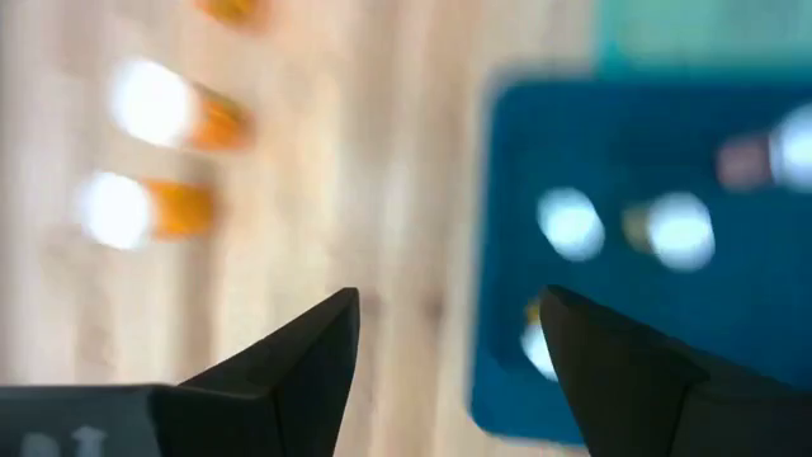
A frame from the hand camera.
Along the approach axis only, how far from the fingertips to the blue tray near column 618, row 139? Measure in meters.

0.153 meters

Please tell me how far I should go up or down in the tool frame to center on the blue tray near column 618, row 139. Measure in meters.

0.024 meters up

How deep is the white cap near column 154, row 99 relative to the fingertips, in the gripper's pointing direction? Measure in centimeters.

14.4 centimeters

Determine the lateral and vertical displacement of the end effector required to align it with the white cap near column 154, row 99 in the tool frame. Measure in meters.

0.155 meters to the left; 0.047 meters up

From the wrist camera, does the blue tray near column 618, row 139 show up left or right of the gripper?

right

